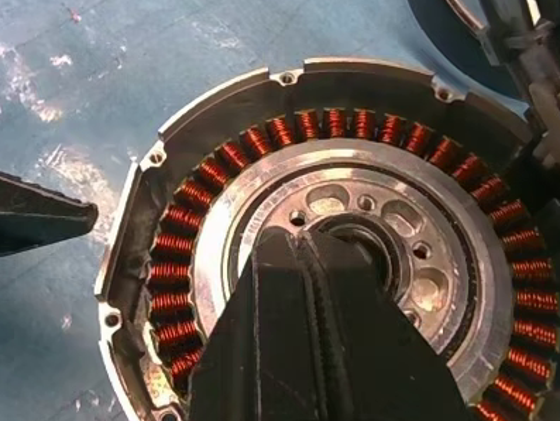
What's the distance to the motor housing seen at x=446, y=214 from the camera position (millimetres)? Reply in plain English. The motor housing seen at x=446, y=214 sits about 114 mm away.
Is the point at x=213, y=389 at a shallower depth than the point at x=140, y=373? Yes
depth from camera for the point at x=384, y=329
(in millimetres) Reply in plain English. About 70 mm.
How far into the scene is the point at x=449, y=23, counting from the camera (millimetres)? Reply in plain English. Approximately 157 mm.
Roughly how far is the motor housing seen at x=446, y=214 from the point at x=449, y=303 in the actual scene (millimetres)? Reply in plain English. Close to 18 mm.
